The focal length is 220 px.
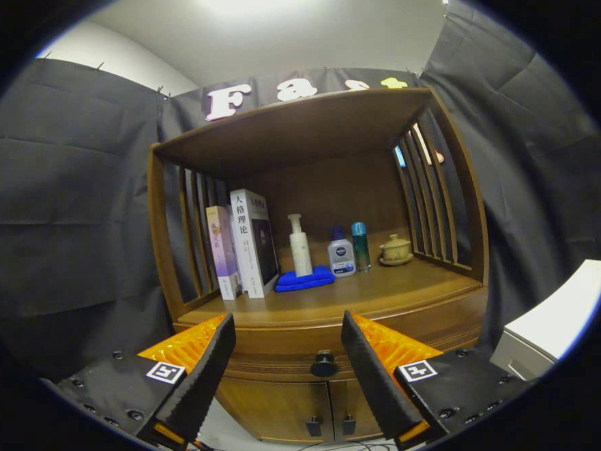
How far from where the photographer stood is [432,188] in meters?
0.436

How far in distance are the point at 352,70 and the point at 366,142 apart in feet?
3.518

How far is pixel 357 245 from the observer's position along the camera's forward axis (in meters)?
0.579

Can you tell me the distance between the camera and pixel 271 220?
27.54 inches

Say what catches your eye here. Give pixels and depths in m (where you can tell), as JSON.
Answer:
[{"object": "lidded cup", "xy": [396, 249], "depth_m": 0.555}, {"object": "small white bottle", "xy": [341, 253], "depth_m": 0.564}, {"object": "white pump bottle", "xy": [299, 246], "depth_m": 0.582}, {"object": "white box", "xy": [552, 328]}, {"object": "folded blue cloth", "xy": [305, 279], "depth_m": 0.528}, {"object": "countertop", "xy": [382, 290], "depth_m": 0.399}]

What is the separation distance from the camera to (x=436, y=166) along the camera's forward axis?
1.297ft

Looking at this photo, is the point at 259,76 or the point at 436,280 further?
the point at 259,76

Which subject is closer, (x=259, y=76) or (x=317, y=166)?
(x=317, y=166)

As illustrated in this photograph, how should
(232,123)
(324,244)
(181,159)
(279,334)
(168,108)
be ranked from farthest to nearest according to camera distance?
(168,108), (324,244), (181,159), (232,123), (279,334)

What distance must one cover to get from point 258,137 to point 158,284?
83.3 centimetres

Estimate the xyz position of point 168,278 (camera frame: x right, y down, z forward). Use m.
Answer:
(-0.258, 0.118, 0.372)

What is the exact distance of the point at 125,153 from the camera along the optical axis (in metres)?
0.823

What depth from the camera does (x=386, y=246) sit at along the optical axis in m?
0.568

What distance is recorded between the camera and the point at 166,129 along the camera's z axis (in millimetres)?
1050

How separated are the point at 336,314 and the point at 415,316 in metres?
0.127

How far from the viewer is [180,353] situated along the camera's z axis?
3.10 inches

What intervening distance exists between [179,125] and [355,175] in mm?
1136

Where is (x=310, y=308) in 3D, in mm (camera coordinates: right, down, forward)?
(20, 171, 379)
